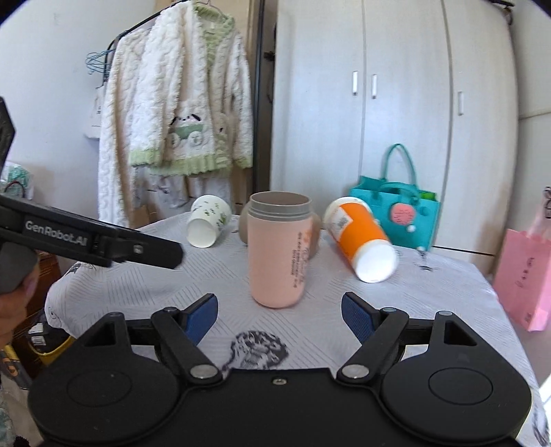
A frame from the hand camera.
Input: Pixel column 391, row 323 and pixel column 111, row 116: which of them is farther from the lens? Answer in a sentence.
Output: Comparing how far pixel column 391, row 323 and pixel column 111, row 116 are from the camera, the farther is pixel column 111, row 116.
Input: How distant is pixel column 111, row 116 from pixel column 391, row 323? Answer in a sentence.
Output: Between pixel column 391, row 323 and pixel column 111, row 116, the distance is 103.7 cm.
Input: Give me the depth of pixel column 287, row 243. Answer in a sentence.
Output: The photo places pixel column 287, row 243 at a depth of 23.3 cm.
Input: How far off is pixel column 276, row 86 from whoever took this picture? Answer in a sentence.
Output: Pixel column 276, row 86 sits 89.0 cm from the camera.
Input: Tell me how far into the scene pixel column 220, row 142 sits, measured from the camera. Answer in a sentence.
Output: The camera sees pixel column 220, row 142 at a depth of 82.7 cm.
